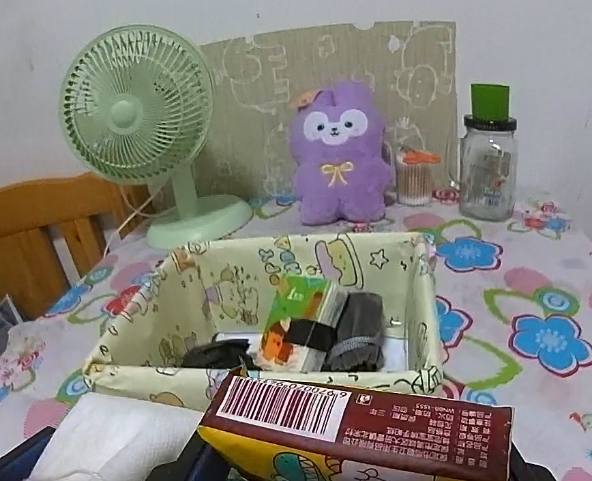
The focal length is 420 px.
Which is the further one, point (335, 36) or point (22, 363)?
point (335, 36)

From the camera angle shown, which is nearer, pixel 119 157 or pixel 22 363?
pixel 22 363

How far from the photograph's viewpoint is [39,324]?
0.468 meters

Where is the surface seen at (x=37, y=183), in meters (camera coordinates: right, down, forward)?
(-0.554, -0.146, 0.777)

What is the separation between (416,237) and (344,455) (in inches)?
9.16

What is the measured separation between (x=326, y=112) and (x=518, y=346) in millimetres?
424

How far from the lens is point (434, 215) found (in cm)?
56.5

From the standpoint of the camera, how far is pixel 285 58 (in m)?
0.635

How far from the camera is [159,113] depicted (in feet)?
1.583

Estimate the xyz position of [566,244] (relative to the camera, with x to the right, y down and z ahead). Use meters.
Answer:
(0.335, -0.007, 0.450)

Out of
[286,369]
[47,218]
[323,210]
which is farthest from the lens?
[47,218]

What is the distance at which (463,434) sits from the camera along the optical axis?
0.251 ft

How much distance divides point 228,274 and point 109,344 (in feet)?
0.402

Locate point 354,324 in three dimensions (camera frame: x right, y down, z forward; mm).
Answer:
(40, 57, 281)

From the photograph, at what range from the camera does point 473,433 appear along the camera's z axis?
0.250 ft

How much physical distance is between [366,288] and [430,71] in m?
0.446

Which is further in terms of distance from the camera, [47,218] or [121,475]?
[47,218]

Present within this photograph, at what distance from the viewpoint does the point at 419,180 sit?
23.41 inches

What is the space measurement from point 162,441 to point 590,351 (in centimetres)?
33.5

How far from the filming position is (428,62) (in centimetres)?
59.5

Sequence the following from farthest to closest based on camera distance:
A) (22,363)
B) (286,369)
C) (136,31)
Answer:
(136,31) → (22,363) → (286,369)

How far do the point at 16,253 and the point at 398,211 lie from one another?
34.70 inches

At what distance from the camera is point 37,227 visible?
0.828 m
